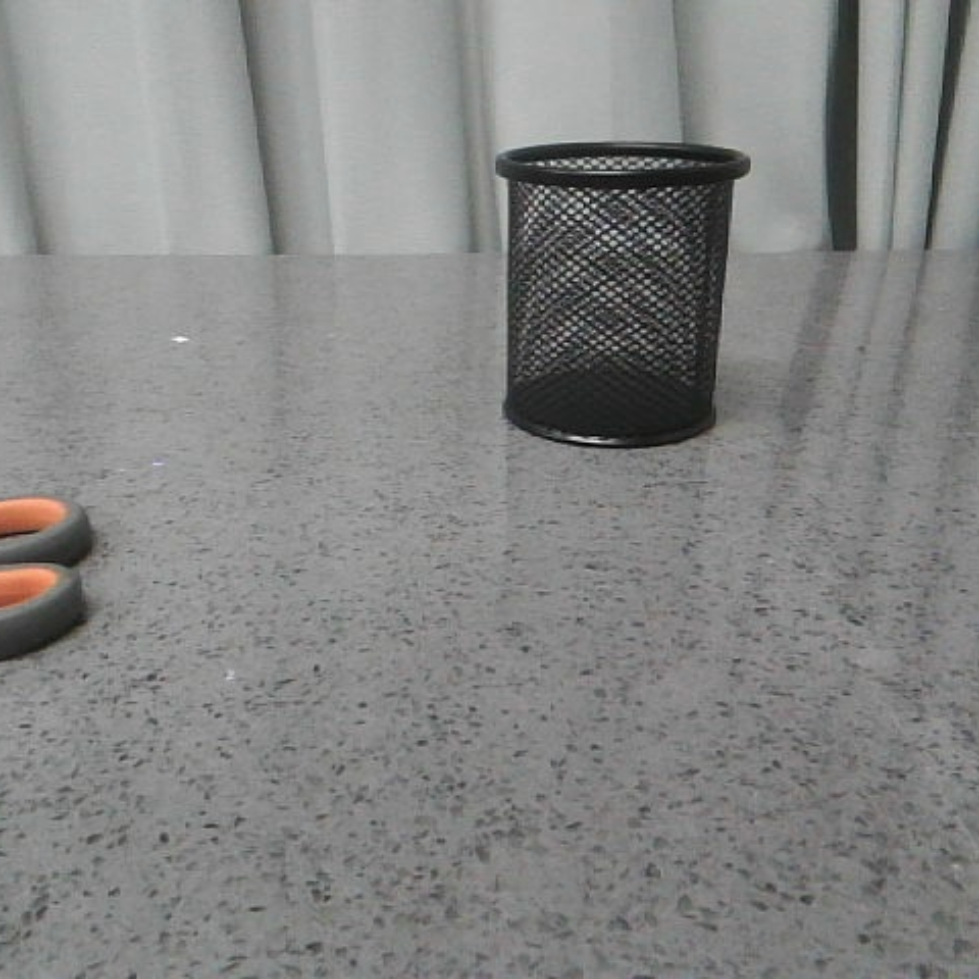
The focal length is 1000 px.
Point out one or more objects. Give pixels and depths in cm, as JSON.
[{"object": "black wire mesh bucket", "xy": [612, 274], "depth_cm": 33.4}]
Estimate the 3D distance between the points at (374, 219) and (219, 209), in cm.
10.2
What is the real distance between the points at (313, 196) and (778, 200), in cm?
32.6
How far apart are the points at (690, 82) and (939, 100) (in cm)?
16.9
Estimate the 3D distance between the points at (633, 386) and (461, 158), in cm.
38.0
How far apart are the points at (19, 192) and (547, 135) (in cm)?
35.2
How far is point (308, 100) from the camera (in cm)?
67.7
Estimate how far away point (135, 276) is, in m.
0.718
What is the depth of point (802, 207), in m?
0.704
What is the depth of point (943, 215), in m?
0.697
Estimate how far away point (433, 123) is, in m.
0.649
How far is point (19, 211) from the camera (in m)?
0.671
